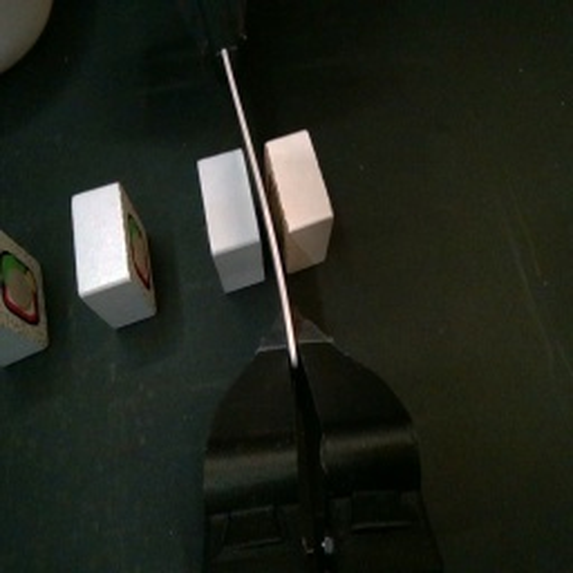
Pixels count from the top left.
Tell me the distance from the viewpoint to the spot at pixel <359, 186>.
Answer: ~6.1 in
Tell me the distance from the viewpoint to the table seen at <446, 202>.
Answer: ~6.1 in
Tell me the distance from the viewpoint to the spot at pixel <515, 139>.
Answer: ~6.4 in
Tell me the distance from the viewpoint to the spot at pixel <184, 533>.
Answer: ~4.8 in
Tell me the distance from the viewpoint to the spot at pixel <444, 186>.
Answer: ~6.1 in
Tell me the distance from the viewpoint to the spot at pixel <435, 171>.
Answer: ~6.2 in
